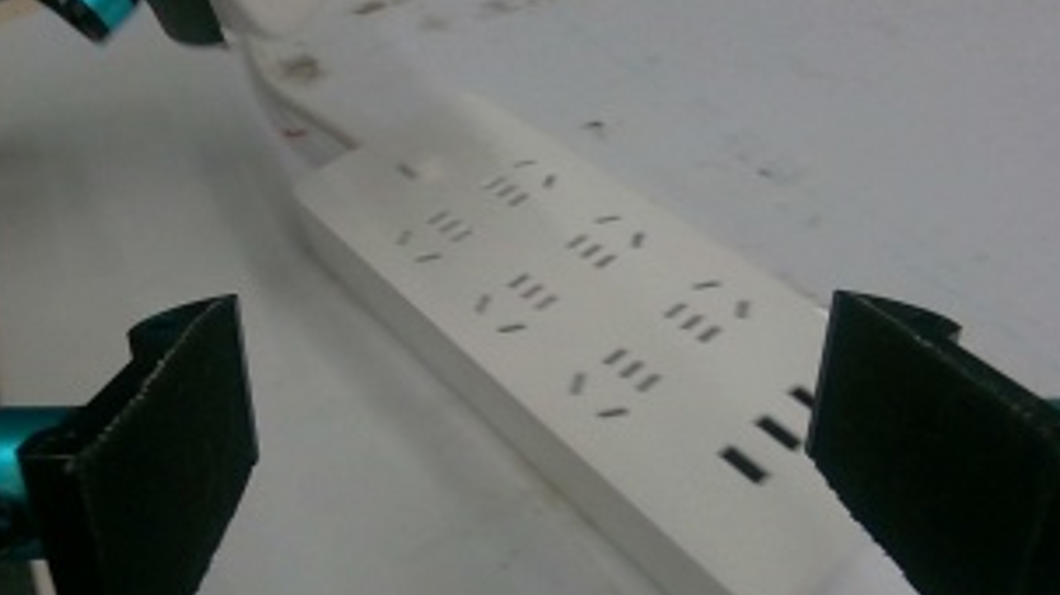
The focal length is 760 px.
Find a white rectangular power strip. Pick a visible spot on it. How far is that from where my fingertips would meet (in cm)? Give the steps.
Where the fingertips would meet: at (531, 425), depth ≈ 11.2 cm
White rectangular power strip: at (627, 351), depth ≈ 21.8 cm
Forward = object depth − fingertip depth = 21.8 − 11.2 = 10.6 cm
Right of the fingertips ≈ 3.6 cm
Down from the fingertips ≈ -1.5 cm
Total distance = √(forward² + right² + down²) = √(10.6² + 3.6² + (-1.5)²) = 11.3 cm
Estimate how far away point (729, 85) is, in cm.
34.1
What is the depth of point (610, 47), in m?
0.369
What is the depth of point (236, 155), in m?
0.345
